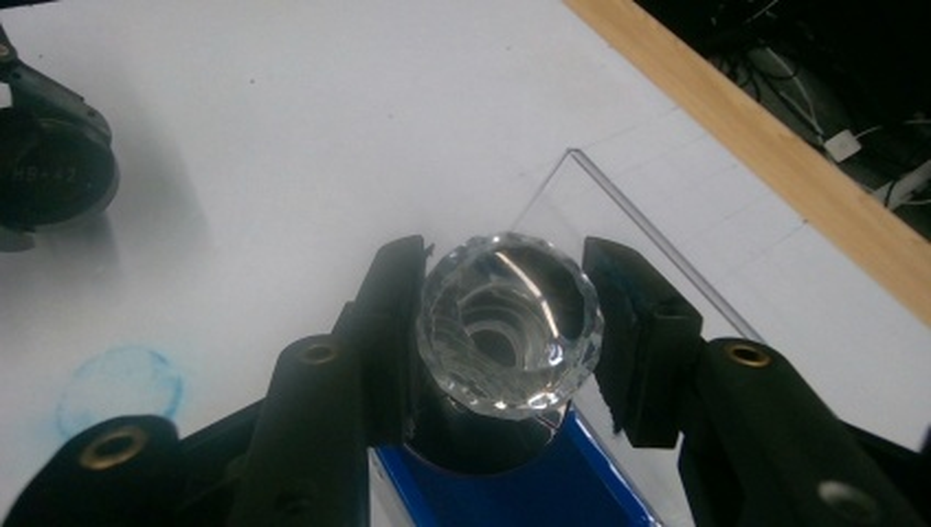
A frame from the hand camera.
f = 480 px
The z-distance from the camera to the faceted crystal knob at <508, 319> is 90 millimetres.
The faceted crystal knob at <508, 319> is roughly 33 millimetres across.
